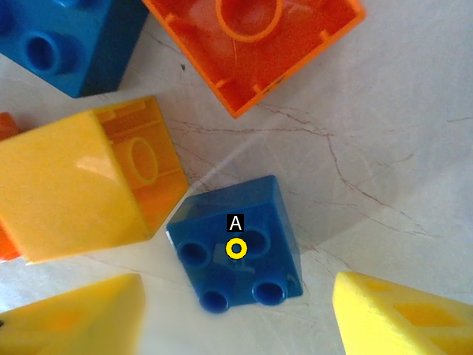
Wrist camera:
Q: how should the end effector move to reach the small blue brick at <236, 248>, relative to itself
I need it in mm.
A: 0 mm to the left, then 24 mm up, then 10 mm back
